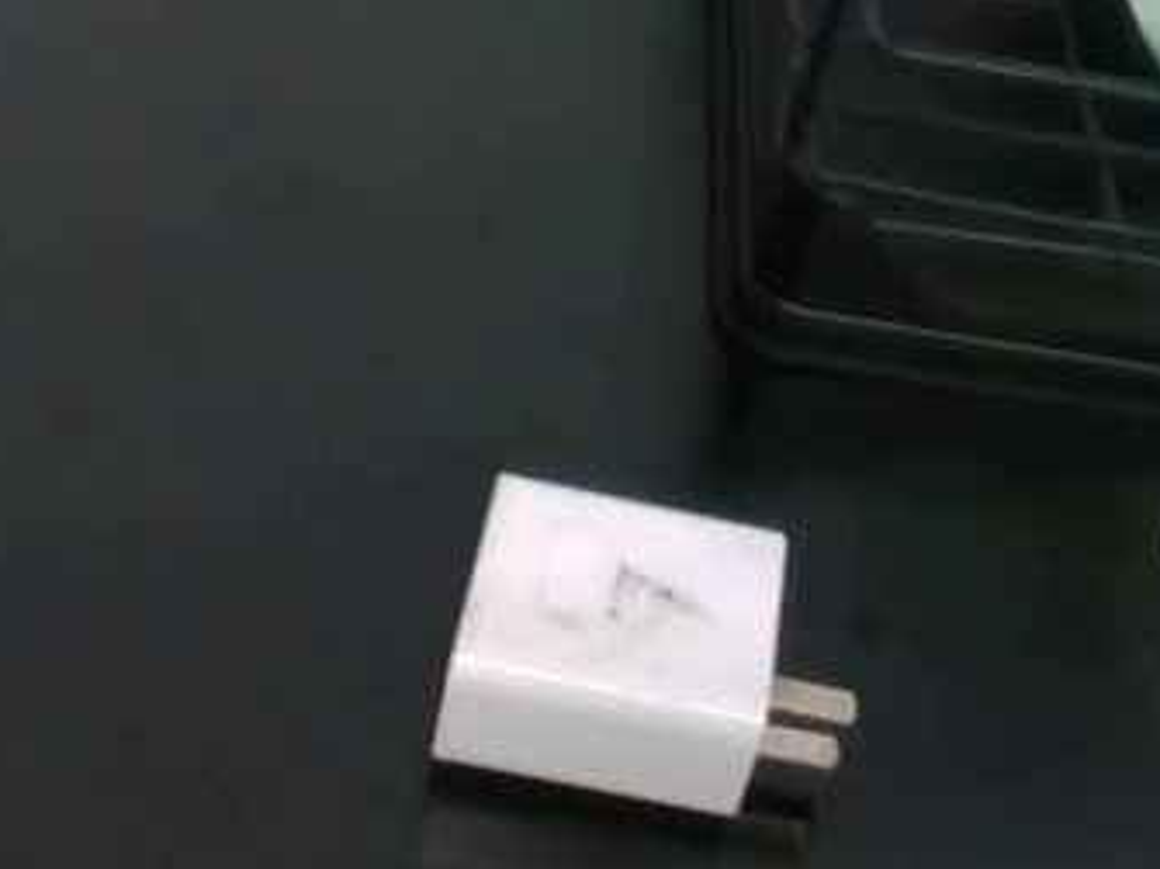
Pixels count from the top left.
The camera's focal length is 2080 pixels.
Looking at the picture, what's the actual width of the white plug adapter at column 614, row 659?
Around 68 mm
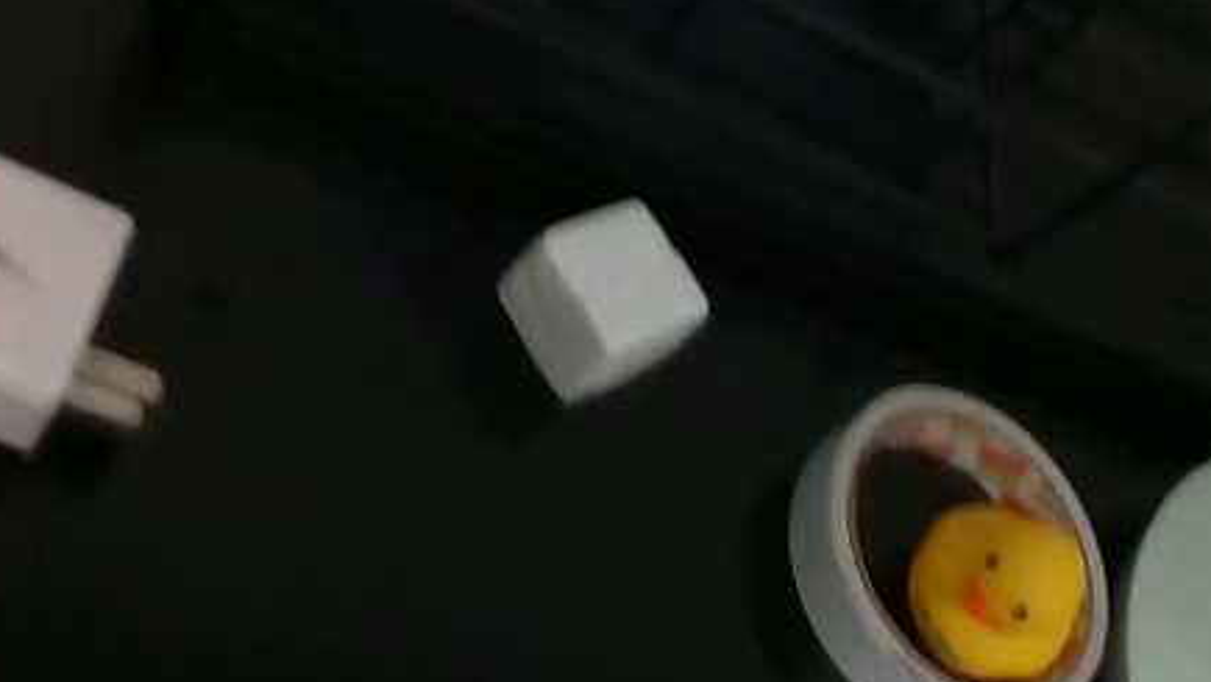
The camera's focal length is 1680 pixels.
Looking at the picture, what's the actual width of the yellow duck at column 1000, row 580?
Around 46 mm
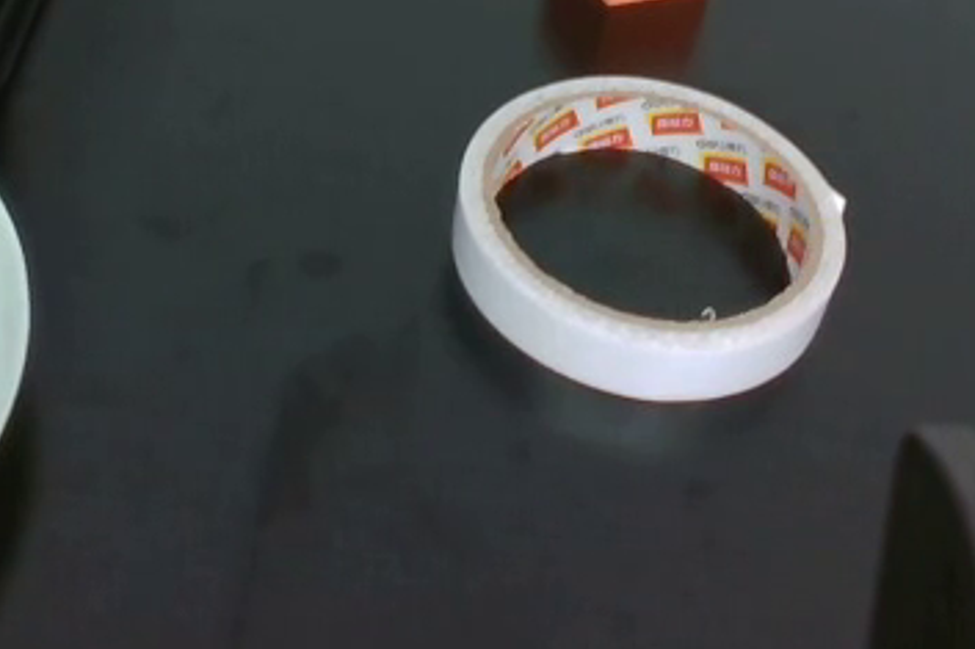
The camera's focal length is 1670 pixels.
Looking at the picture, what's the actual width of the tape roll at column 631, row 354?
Around 92 mm
